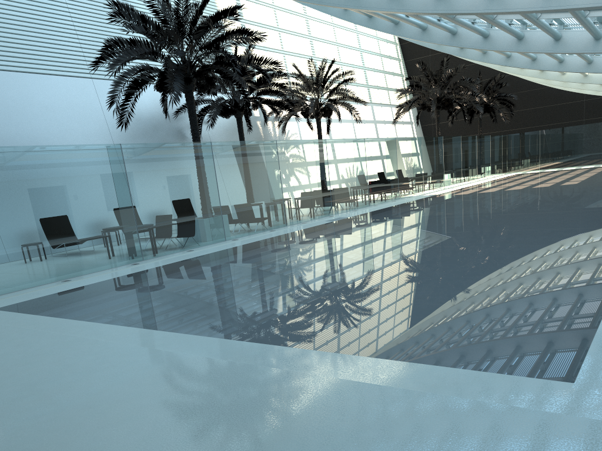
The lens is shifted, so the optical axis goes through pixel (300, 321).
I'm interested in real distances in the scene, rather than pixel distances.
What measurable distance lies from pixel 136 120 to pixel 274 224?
8075mm

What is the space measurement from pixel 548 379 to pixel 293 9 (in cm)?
3133

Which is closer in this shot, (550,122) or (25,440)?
(25,440)

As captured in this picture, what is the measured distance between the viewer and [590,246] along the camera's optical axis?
26.5 feet

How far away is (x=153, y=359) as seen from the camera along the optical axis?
16.1 ft

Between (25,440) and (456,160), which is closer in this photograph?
(25,440)

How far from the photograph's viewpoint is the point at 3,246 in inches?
377

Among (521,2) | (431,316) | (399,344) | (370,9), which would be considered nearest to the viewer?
(399,344)

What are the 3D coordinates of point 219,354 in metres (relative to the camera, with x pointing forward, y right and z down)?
(4.89, -0.78, 0.33)

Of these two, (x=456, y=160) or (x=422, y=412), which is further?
(x=456, y=160)

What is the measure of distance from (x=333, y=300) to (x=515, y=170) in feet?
116

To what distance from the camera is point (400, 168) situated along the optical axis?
75.2 feet

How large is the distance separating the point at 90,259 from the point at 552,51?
42.7 ft

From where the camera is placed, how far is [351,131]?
32218 millimetres

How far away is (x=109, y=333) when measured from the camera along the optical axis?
6.12m

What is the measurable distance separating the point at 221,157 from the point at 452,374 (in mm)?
11665

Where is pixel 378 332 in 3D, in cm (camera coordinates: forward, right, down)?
(508, 77, 12)

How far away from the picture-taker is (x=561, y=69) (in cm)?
1882

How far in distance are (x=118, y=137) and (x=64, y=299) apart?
40.5 feet

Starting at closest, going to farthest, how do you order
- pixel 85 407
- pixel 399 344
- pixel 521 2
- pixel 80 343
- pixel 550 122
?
pixel 85 407
pixel 399 344
pixel 80 343
pixel 521 2
pixel 550 122

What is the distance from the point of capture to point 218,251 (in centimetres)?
1262

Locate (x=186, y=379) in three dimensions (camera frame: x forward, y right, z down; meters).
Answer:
(4.31, -0.96, 0.49)

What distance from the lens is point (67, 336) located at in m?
6.12
